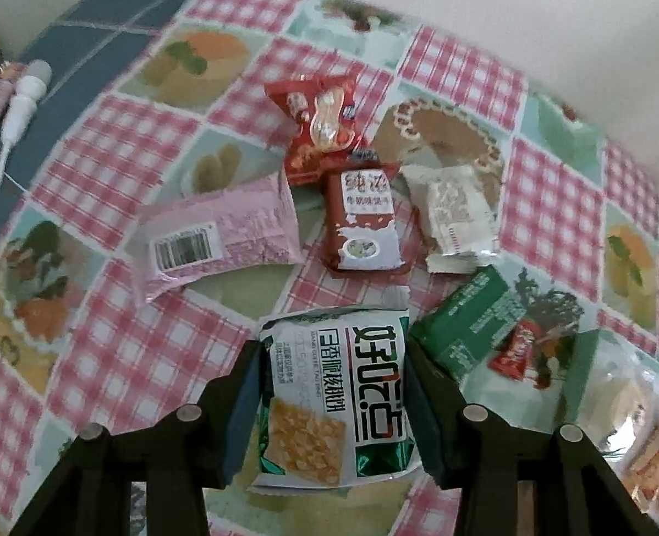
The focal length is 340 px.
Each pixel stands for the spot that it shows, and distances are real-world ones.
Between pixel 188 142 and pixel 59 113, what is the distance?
17.3cm

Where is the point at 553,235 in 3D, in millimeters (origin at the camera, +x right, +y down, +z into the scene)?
(191, -27, 242)

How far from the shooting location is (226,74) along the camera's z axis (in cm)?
25.7

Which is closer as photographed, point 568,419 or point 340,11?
point 568,419

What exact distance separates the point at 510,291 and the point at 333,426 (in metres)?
0.148

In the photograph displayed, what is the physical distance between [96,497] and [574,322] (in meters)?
0.303

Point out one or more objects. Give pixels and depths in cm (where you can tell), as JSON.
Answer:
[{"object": "dark red biscuit packet", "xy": [366, 221], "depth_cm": 19.8}, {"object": "white cable", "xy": [22, 100]}, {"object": "green packet", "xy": [473, 326], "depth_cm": 18.5}, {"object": "checked tablecloth", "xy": [121, 149], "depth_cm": 22.4}, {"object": "white packet", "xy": [456, 215], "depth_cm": 21.4}, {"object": "pink packet", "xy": [220, 238], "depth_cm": 17.5}]

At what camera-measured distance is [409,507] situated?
169 mm

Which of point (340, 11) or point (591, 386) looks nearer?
point (591, 386)

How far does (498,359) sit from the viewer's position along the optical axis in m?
0.199

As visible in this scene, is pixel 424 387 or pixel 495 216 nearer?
pixel 424 387

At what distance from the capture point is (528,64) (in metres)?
0.288

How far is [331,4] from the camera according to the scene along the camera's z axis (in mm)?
271

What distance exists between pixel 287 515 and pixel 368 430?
0.116 meters

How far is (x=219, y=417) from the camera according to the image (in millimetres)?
75

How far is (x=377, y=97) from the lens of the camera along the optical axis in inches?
10.26

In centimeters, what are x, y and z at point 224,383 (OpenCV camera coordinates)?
(-3.0, 3.3, 8.8)

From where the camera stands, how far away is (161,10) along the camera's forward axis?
293 millimetres
